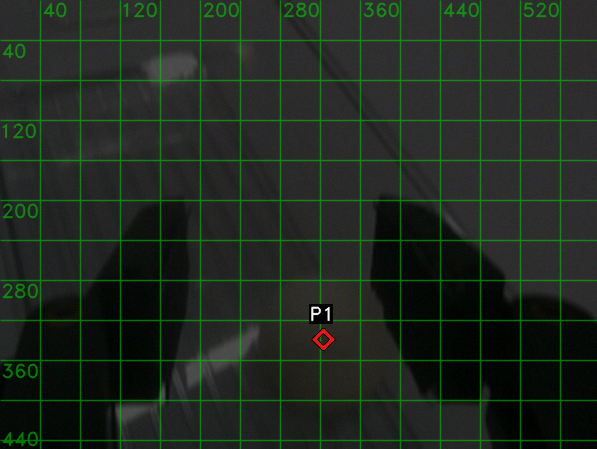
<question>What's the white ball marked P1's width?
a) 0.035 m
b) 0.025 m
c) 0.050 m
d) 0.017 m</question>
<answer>a</answer>
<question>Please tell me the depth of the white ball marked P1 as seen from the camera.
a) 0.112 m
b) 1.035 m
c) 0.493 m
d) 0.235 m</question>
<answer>a</answer>
